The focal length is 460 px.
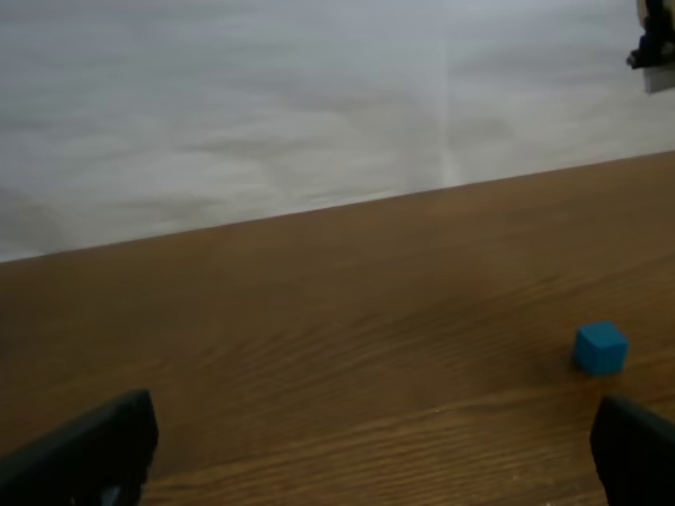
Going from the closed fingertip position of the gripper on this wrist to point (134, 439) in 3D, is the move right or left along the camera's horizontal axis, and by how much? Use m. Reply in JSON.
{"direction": "left", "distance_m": 0.047}

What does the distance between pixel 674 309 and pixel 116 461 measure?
1.429 ft

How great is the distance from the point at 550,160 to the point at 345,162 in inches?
12.61

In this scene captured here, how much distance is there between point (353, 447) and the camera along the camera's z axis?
0.296 m

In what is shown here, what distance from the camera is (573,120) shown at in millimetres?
652

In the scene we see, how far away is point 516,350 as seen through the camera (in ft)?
1.163

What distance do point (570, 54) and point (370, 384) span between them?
0.544m

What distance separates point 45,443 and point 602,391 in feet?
1.103

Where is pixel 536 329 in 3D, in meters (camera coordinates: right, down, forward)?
(0.169, 0.065, 0.374)

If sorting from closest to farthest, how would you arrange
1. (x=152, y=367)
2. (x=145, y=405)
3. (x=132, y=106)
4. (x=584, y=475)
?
1. (x=145, y=405)
2. (x=584, y=475)
3. (x=152, y=367)
4. (x=132, y=106)

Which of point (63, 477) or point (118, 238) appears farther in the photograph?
point (118, 238)

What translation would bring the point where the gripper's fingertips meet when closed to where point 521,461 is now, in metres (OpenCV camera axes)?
(0.105, 0.092, 0.174)

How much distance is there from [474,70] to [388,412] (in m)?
0.475

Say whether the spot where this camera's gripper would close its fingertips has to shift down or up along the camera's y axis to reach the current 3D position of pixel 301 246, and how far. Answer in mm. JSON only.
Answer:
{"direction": "up", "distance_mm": 43}

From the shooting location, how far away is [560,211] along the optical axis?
0.558 meters

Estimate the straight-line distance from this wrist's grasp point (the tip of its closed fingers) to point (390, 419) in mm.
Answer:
232

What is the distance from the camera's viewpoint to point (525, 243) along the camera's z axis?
1.641 ft

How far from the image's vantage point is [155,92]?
553 millimetres

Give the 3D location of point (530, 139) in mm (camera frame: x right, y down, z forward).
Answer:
(287, -168, 657)

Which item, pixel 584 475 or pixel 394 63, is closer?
pixel 584 475

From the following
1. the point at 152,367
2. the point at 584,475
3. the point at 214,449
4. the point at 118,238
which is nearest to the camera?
the point at 584,475

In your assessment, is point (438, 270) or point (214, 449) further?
point (438, 270)

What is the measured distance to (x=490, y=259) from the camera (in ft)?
1.571

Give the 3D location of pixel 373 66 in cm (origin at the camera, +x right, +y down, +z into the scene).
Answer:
(4.7, -23.7, 57.7)

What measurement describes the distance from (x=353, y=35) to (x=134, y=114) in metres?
0.281

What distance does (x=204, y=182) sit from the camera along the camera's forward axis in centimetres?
61.3

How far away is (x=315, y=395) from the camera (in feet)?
1.120
